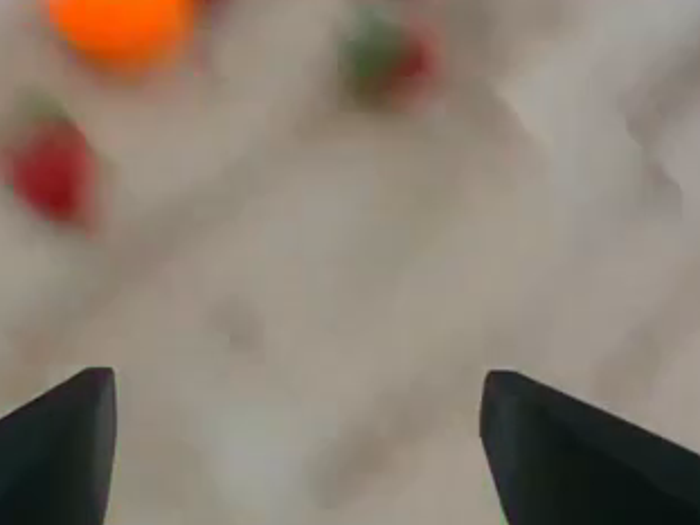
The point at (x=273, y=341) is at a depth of 0.270 metres.
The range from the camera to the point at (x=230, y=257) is 0.270 metres.
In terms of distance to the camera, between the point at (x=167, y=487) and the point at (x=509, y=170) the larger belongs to the point at (x=509, y=170).
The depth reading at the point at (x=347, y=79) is 0.305 metres.
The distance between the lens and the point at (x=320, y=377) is 0.273 metres.
